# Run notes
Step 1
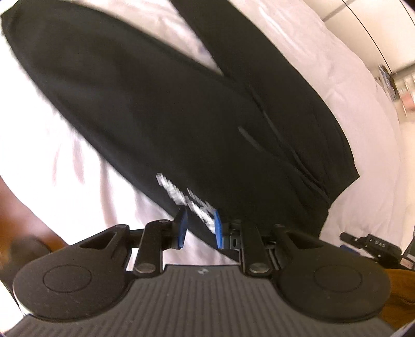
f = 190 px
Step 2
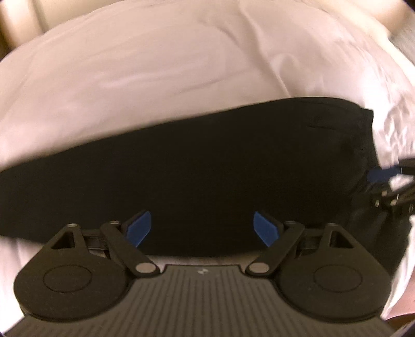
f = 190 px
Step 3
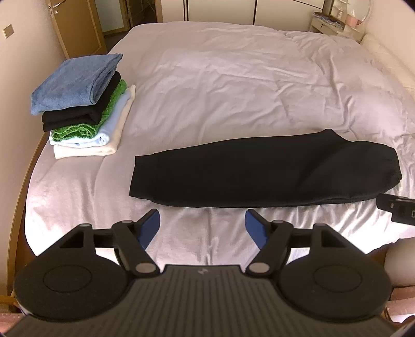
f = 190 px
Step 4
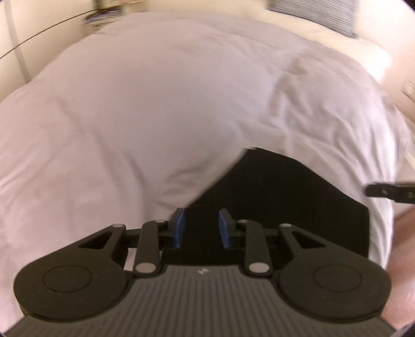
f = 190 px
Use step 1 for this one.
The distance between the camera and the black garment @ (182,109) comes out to 28.7 centimeters.
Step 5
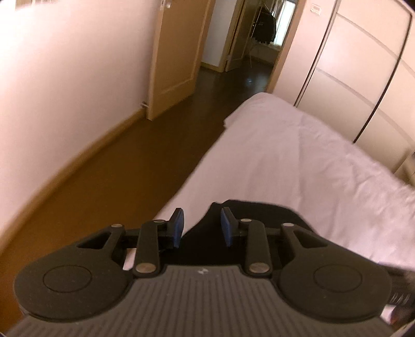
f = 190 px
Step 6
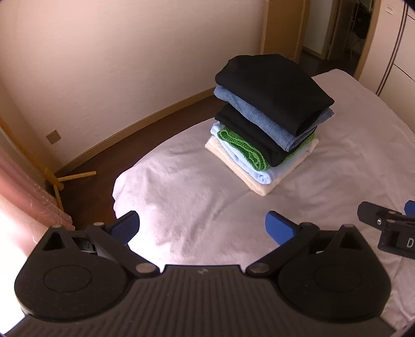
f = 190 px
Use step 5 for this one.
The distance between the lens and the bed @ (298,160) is 65.6 centimeters.
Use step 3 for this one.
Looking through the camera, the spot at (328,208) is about 43.1 centimeters away.
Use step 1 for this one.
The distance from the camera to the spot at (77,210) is 21.3 centimeters.
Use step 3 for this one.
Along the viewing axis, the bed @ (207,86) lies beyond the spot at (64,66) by 23.9 centimeters.
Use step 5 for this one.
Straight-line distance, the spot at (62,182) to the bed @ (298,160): 126.8 centimeters.
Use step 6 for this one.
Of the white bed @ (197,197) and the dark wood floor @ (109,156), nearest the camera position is the white bed.
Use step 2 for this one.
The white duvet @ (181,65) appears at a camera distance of 37.3 centimeters.
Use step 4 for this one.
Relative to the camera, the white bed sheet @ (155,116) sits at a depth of 31.7 centimeters.
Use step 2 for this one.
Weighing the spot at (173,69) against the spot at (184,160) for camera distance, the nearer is the spot at (184,160).
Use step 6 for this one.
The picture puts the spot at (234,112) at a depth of 45.0 centimeters.
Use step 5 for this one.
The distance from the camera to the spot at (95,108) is 103.2 centimeters.
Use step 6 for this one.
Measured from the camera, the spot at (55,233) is 7.2 centimeters away.
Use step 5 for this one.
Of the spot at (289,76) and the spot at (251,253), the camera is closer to the spot at (251,253).
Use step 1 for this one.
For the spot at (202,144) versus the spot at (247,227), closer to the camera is the spot at (247,227).
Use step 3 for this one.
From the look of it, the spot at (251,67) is 76.7 centimeters from the camera.
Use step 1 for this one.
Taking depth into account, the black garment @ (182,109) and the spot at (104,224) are 20.3 centimeters apart.
